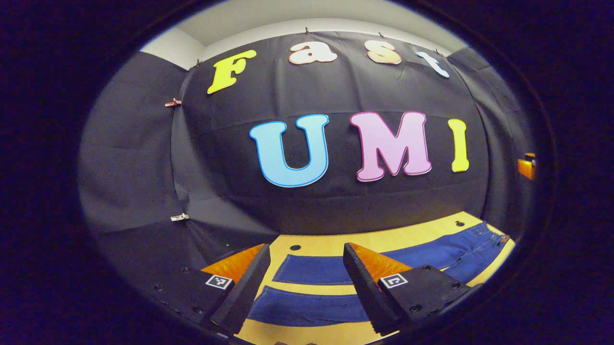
What's the depth to the light wooden tabletop at x=326, y=245? Measure in cm. Reply in plain English. The light wooden tabletop at x=326, y=245 lies at roughly 66 cm from the camera.
What's the camera's distance to the point at x=231, y=95? Measure in cm. Reply in plain English. The point at x=231, y=95 has a depth from the camera of 67 cm.
please estimate depth for the point at x=371, y=132
Measure in cm. Reply in plain English. From where the picture was taken, the point at x=371, y=132 is about 60 cm away.
Along the viewing direction, how far away is the point at x=415, y=215? Measure in cm. Reply in plain English. The distance from the camera to the point at x=415, y=215 is 64 cm.
Taking depth into account, what's the distance between the point at x=415, y=215 and the light wooden tabletop at x=326, y=245? Measure in cm. Reply in plain English. From the point at x=415, y=215 to the light wooden tabletop at x=326, y=245 it is 50 cm.
How far is the point at x=288, y=71 away from the point at x=291, y=250? Measure in cm. Reply in plain English. The real-world distance between the point at x=288, y=71 and the point at x=291, y=250 is approximately 104 cm.
How far does the camera sit from the point at x=358, y=96? Measure in cm. Reply in plain English. Seen from the camera, the point at x=358, y=96 lies at a depth of 61 cm.
